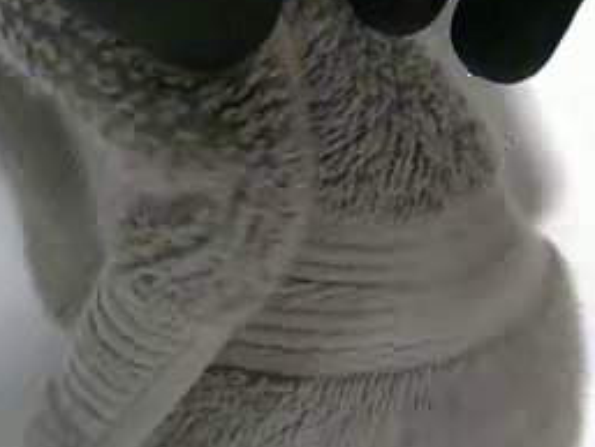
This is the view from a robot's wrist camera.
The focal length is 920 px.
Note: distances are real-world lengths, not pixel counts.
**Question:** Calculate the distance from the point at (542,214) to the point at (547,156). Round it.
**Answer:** Roughly 1 inch in a straight line.

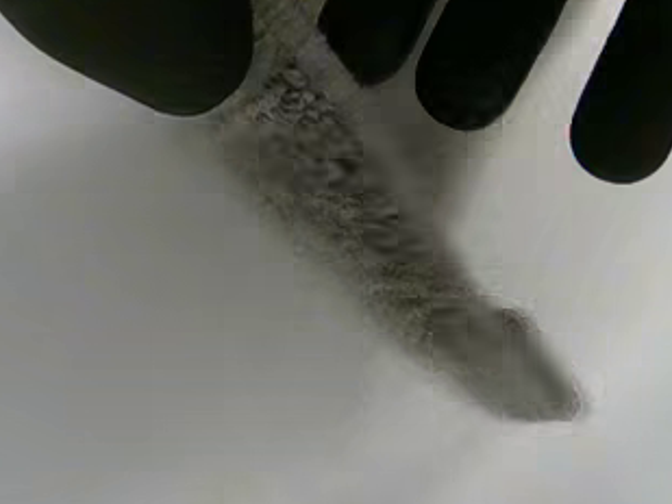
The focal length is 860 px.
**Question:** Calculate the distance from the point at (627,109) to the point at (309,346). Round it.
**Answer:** Roughly 5 inches in a straight line.

